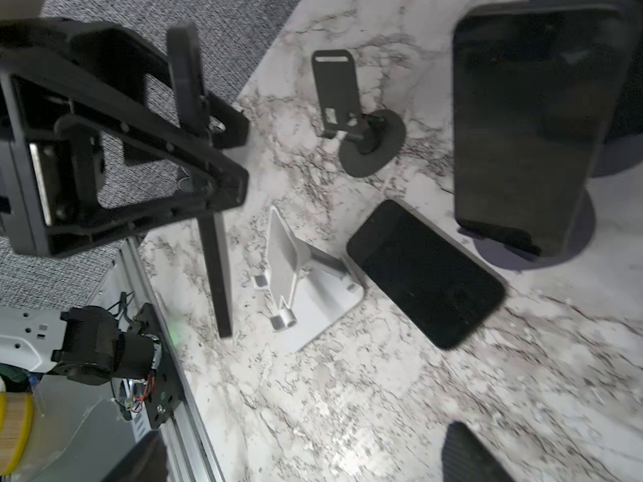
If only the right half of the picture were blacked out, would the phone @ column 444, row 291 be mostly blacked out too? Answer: yes
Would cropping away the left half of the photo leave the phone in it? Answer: yes
